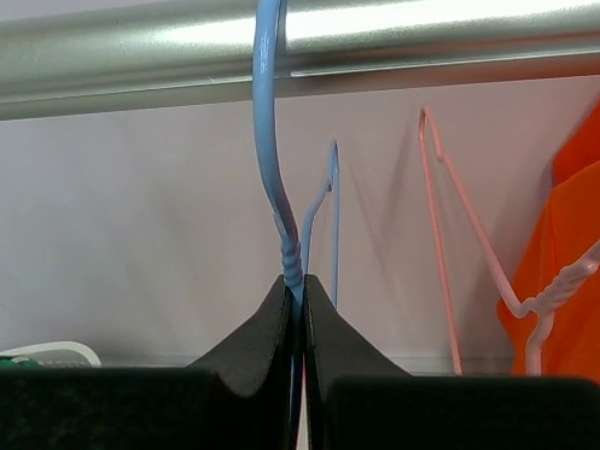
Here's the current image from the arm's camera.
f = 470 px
Query: Which is closest to the camera between the spot at x=489, y=445 and the spot at x=385, y=290?
Result: The spot at x=489, y=445 sits closer.
Query: does the spot at x=127, y=188 exceed 0.2 meters in distance from the camera
Return a boolean.
Result: true
Query: Guess how far the spot at x=362, y=327 is from the lens. In meters, please.
Result: It's roughly 0.563 meters from the lens.
Query: Is the spot at x=372, y=280 more distant from the camera than 0.9 meters? Return a boolean.
Result: false
Query: The spot at x=16, y=252 is how far from the camera (meters)?
Result: It's about 0.534 meters away.
